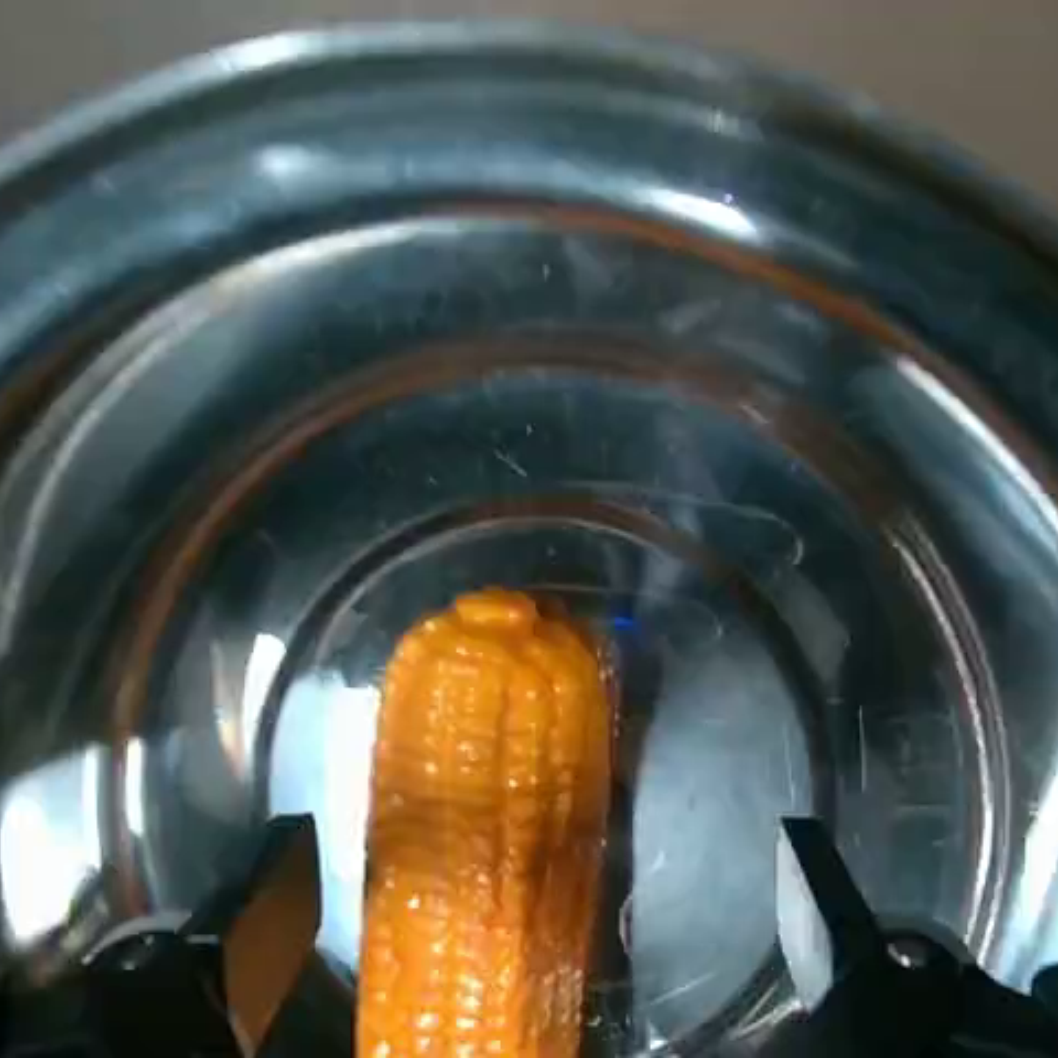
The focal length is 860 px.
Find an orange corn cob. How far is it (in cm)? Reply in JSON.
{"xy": [492, 765], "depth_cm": 15.2}
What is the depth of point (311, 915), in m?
0.140
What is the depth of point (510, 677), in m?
0.154
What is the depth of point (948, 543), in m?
0.175
